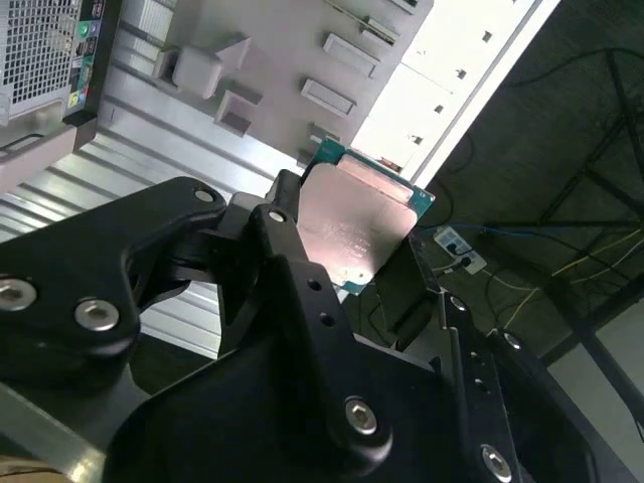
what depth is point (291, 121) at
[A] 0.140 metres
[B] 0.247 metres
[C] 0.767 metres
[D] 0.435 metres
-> D
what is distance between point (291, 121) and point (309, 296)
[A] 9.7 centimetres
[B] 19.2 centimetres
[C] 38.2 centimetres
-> C
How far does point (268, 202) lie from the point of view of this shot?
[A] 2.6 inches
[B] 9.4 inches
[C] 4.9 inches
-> C
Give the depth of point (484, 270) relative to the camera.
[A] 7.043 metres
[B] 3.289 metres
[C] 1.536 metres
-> C
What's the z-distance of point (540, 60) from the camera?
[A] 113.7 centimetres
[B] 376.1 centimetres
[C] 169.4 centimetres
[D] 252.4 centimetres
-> A
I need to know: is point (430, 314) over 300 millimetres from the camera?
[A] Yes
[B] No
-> B
